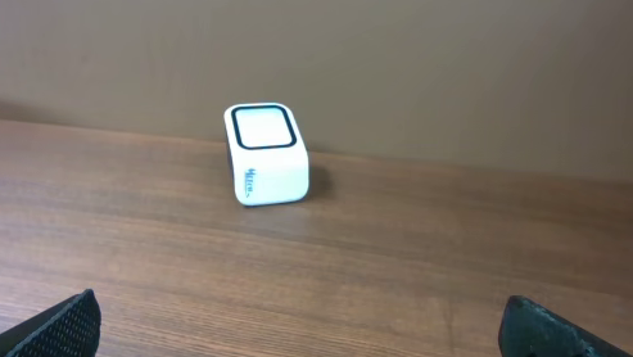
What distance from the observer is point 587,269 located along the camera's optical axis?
0.427m

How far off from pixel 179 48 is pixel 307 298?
0.425m

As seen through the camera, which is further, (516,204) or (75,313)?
(516,204)

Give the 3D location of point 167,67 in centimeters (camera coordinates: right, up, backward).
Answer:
(-22.6, 16.9, -61.7)

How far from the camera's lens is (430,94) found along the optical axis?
583 mm

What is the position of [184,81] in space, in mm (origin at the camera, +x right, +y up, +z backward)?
(-202, 148, -623)

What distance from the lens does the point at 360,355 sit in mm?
317

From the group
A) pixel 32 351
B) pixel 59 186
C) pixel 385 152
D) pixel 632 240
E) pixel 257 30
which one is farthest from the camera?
pixel 385 152

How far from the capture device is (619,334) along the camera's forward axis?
0.353 m

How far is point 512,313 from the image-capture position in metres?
0.093

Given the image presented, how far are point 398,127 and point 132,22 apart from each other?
0.419 m

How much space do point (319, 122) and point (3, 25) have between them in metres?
0.520

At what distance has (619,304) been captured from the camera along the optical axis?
0.385 meters

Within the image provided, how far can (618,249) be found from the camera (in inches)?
18.10

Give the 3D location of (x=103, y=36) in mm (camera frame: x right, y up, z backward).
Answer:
(-323, 215, -607)

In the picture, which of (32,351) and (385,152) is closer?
(32,351)

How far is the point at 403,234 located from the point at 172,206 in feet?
0.876

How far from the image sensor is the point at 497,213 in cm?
51.2

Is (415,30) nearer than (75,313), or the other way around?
(75,313)

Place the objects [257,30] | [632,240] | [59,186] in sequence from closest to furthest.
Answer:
[632,240] → [59,186] → [257,30]

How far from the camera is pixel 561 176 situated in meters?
0.613

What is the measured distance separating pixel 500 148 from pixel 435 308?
1.079 feet

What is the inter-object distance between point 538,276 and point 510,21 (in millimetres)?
315
